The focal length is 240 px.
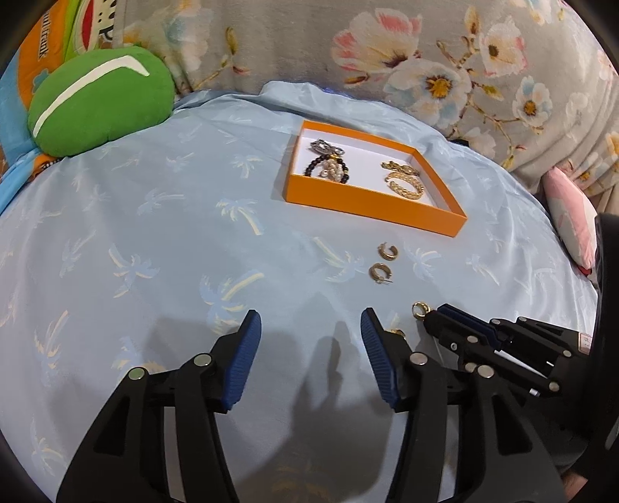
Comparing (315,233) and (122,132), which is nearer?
(315,233)

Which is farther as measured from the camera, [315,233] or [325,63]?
[325,63]

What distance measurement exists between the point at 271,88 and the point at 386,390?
508mm

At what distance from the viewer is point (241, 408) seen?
0.099m

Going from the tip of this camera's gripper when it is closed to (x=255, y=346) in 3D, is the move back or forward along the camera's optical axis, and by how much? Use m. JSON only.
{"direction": "back", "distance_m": 0.025}

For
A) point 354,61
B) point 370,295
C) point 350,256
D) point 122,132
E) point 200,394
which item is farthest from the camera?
point 354,61

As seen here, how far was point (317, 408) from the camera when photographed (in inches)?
4.19

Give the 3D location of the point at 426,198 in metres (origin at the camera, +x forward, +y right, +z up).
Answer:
(0.301, 0.164, 0.074)

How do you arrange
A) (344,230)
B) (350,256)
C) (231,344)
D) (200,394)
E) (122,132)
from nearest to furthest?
(200,394) → (231,344) → (350,256) → (344,230) → (122,132)

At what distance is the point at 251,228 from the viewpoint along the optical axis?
194 mm

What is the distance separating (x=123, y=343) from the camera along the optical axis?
0.333ft

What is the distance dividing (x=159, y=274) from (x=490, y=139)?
0.772 metres

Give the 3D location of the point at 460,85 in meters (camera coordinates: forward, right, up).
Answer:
(0.372, 0.357, 0.391)

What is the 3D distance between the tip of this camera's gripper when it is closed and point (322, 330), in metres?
0.020

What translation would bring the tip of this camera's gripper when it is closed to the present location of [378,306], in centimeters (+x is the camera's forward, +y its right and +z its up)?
(3.1, 5.0, -0.5)

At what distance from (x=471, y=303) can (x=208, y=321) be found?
21.7 cm

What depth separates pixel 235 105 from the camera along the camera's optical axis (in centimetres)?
39.7

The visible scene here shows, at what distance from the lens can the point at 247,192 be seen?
228 millimetres

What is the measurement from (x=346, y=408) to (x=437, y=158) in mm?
456

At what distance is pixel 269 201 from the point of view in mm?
225

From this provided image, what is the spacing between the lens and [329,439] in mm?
94

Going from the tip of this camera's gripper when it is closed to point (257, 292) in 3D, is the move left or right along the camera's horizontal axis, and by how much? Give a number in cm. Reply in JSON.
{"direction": "left", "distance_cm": 3.4}

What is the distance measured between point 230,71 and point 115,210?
1.393 feet

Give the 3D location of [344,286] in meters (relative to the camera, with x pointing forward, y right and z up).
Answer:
(0.169, 0.025, -0.025)

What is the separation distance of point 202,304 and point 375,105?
499 mm

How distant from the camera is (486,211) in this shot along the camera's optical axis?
330 millimetres

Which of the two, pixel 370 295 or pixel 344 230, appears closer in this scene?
pixel 370 295
